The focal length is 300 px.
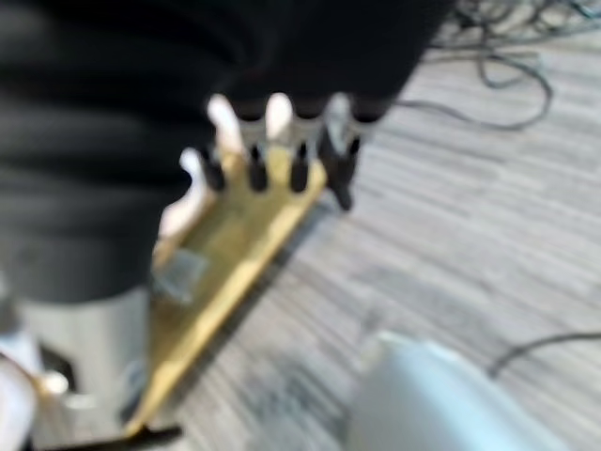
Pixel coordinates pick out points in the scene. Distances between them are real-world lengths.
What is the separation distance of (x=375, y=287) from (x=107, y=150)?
19.73 inches

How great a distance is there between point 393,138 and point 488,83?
212mm

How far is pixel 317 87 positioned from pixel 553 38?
81.7 centimetres

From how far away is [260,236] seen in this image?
52.2 centimetres

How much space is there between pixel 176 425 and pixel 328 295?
35.9 centimetres

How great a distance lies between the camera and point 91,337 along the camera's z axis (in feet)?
0.346

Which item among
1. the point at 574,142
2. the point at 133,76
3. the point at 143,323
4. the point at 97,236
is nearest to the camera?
the point at 133,76

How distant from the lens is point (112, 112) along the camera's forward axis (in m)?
0.060

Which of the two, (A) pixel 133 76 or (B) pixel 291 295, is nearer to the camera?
(A) pixel 133 76

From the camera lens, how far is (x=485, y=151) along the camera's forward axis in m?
0.543

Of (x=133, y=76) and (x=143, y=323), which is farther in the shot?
(x=143, y=323)

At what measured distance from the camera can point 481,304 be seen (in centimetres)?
44.8

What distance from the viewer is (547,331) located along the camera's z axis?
1.331 feet

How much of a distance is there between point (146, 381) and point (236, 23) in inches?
5.91

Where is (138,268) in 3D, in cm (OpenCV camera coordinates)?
(-4.8, 0.9, 9.6)

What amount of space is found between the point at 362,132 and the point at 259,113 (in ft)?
0.147

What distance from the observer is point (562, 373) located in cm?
38.3

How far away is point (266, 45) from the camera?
0.068 m

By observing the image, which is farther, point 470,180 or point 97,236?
point 470,180

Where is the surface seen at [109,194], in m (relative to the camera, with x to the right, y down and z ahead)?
(-0.043, -0.011, 0.072)

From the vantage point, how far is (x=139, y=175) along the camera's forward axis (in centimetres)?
7.2

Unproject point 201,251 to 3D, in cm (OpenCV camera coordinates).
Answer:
(-15.5, 2.1, 54.0)

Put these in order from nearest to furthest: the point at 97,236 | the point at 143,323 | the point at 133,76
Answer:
the point at 133,76
the point at 97,236
the point at 143,323
